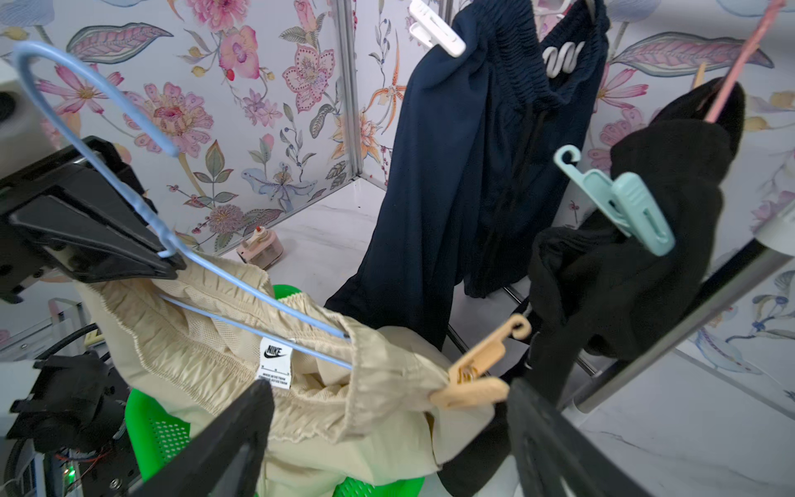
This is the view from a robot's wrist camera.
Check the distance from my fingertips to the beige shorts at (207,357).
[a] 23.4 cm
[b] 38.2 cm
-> [a]
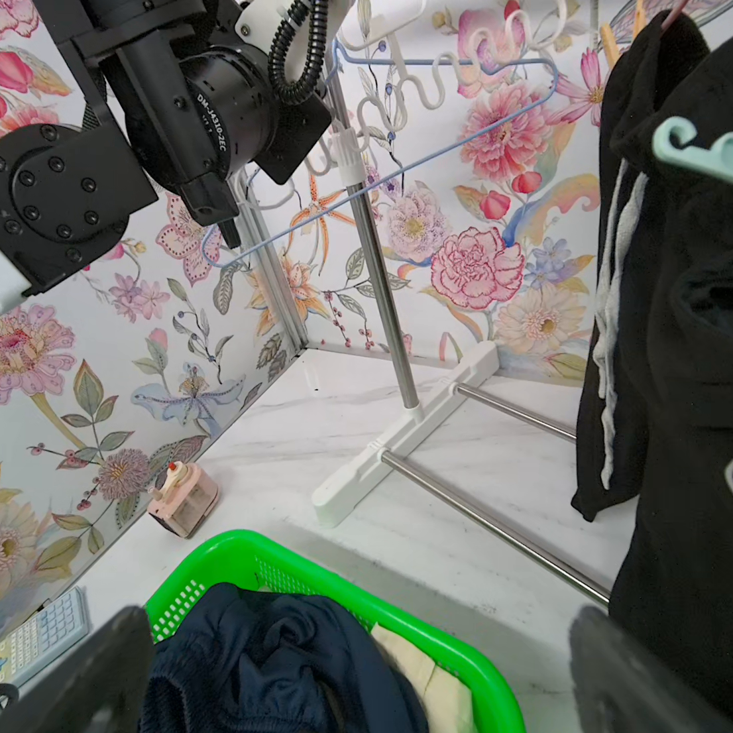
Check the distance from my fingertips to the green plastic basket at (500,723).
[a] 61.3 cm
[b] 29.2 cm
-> [b]
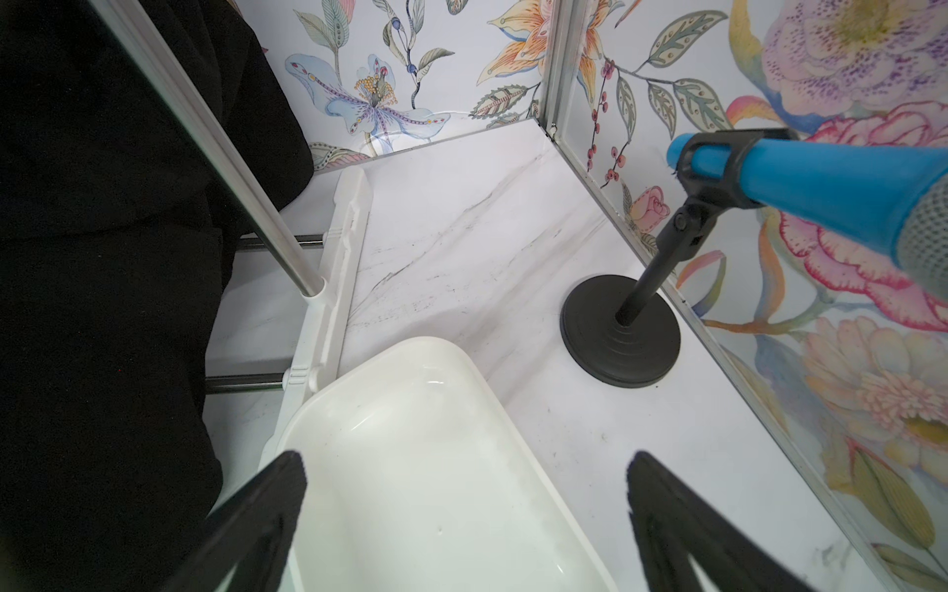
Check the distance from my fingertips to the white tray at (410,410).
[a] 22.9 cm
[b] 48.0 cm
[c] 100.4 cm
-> [a]
